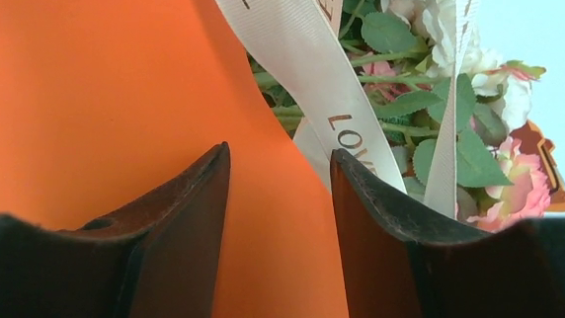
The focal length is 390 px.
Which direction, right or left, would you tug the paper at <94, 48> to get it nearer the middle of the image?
right
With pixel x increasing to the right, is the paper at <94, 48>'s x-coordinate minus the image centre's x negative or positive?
negative
